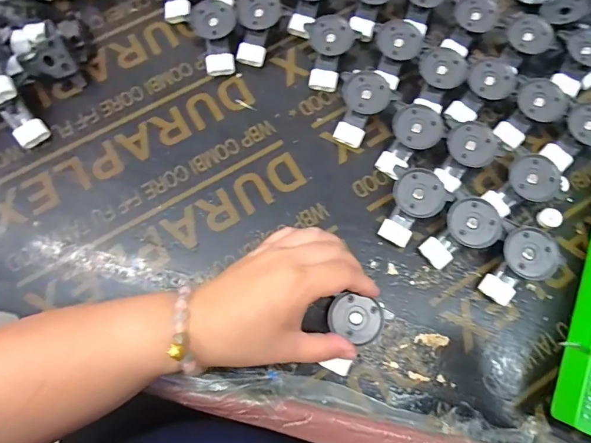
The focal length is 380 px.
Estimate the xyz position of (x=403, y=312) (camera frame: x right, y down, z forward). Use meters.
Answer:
(0.093, 0.078, 0.328)

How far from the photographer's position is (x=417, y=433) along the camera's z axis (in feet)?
0.977

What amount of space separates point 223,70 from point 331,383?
1.016 feet

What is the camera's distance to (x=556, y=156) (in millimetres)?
350

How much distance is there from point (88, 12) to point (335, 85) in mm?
276

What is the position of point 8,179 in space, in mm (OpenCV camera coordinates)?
(-266, -39, 363)

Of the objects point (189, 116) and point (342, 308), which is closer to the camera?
point (342, 308)

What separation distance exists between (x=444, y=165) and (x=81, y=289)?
0.341 meters

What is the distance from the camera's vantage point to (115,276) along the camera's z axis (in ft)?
1.106

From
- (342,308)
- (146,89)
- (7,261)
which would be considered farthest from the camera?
(146,89)

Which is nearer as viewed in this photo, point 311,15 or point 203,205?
point 203,205

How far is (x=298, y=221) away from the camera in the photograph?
35.2 cm

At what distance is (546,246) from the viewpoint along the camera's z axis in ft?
1.027

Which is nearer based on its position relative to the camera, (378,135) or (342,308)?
(342,308)

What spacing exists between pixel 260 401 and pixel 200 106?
276 mm

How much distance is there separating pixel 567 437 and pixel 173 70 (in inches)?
18.80

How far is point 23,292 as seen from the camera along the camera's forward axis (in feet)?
1.109

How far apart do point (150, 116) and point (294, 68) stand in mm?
151

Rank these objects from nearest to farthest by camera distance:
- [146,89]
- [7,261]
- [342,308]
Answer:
1. [342,308]
2. [7,261]
3. [146,89]

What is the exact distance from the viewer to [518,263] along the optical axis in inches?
12.32

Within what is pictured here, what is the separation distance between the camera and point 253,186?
0.362 meters

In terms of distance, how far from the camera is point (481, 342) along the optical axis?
322mm

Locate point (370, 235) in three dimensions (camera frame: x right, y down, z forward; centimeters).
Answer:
(6.9, 1.3, 34.8)
